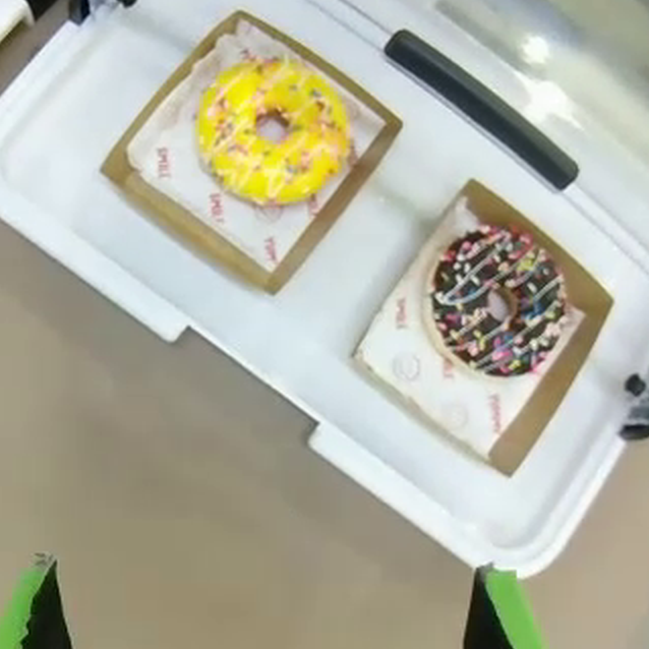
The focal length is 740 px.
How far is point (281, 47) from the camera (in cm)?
43.8
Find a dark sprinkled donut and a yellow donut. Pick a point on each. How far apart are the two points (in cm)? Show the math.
Dark sprinkled donut: pixel (489, 263), depth ≈ 42.6 cm
Yellow donut: pixel (279, 96), depth ≈ 42.6 cm
Offset across the image ≈ 16.2 cm
Depth offset = 42.6 - 42.6 = 0.0 cm
Distance = √(offset across the image² + depth offset²) = √(16.2² + 0.0²) = 16.2 cm
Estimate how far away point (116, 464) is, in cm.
45.0
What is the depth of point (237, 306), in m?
0.449
